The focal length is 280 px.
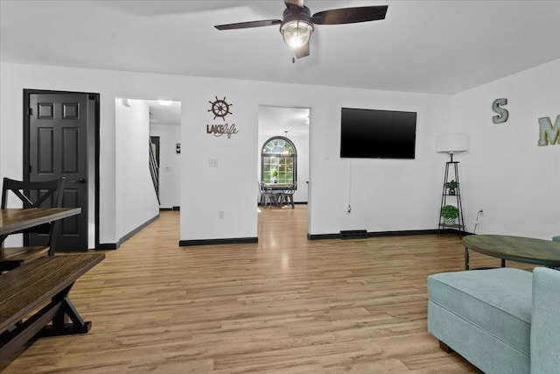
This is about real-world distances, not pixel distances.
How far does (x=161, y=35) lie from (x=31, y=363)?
2983 mm

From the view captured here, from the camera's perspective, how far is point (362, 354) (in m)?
1.68

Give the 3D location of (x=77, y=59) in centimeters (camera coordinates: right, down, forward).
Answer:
(-260, -164, 360)

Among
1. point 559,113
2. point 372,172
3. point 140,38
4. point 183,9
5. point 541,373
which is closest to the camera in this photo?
point 541,373

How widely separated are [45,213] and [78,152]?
235 cm

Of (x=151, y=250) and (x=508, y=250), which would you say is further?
(x=151, y=250)

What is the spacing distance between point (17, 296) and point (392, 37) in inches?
143

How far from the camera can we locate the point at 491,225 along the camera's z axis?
4.53 m

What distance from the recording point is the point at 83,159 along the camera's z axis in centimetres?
389

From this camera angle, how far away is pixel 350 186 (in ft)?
16.0

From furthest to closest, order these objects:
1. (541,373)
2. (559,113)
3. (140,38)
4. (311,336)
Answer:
(559,113) > (140,38) > (311,336) > (541,373)

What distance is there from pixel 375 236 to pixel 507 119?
271 centimetres

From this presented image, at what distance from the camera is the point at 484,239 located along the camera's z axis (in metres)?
2.36

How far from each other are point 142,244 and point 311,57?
3.66 metres

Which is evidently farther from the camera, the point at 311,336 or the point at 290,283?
the point at 290,283

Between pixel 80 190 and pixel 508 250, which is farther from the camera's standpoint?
pixel 80 190

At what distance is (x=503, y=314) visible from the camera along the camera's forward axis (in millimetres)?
1330

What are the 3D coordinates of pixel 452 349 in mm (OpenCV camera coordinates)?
(1016, 951, 1644)

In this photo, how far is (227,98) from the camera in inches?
172

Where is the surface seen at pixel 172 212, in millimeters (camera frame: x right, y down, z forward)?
(-3109, 736, 8109)

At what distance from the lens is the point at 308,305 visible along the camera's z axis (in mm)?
2307

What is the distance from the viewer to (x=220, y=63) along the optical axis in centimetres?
376

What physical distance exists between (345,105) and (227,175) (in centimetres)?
235
